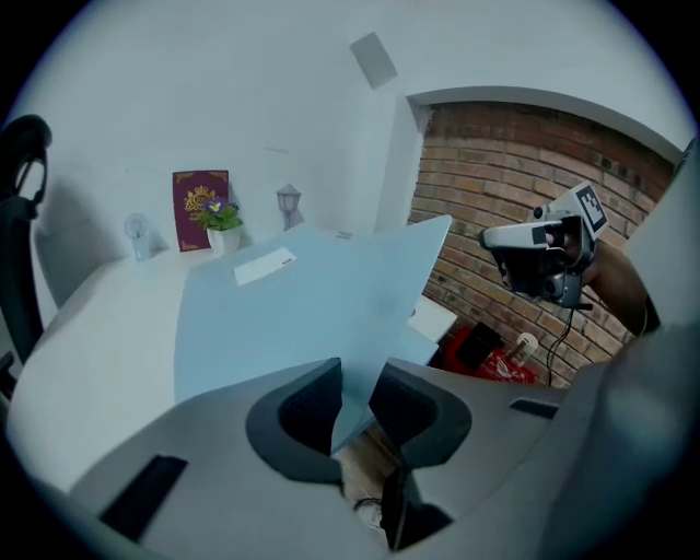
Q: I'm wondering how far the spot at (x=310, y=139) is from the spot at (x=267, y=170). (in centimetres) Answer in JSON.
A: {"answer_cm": 19.1}
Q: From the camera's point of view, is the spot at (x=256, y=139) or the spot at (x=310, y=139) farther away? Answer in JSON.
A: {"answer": "spot at (x=310, y=139)"}
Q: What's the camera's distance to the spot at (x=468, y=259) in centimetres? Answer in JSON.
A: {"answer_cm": 56.2}
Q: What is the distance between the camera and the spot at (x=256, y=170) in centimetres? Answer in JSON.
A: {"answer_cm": 42.8}
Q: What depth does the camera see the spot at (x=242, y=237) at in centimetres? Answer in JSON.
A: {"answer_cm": 49.3}
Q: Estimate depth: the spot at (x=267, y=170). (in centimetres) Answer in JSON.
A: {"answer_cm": 44.8}
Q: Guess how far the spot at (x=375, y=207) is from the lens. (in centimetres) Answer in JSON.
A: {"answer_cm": 62.7}
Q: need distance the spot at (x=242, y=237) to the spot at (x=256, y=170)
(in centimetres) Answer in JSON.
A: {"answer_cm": 22.9}
